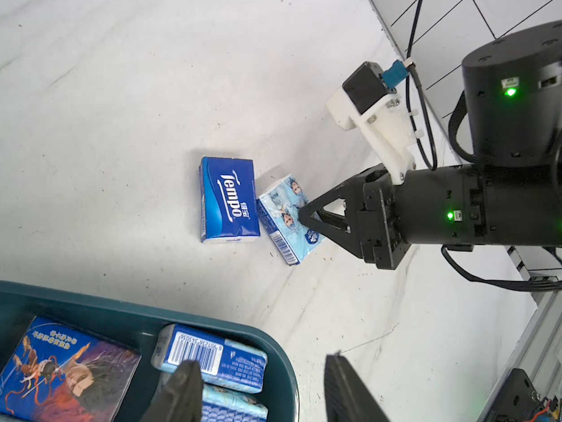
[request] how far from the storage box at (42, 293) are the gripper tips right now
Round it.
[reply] The storage box at (42, 293) is 14cm away.
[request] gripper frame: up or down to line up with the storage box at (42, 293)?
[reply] It's down.
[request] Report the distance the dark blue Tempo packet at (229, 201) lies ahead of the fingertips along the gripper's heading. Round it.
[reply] Approx. 18cm.
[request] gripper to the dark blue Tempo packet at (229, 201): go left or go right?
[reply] Left, that's it.
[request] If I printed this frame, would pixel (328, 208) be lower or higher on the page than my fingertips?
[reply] Pixel (328, 208) is higher in the frame.
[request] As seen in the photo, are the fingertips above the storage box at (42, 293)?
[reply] No.
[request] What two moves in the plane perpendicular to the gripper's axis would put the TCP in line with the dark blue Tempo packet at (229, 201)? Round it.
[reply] Move 2cm to the left and 4cm down.
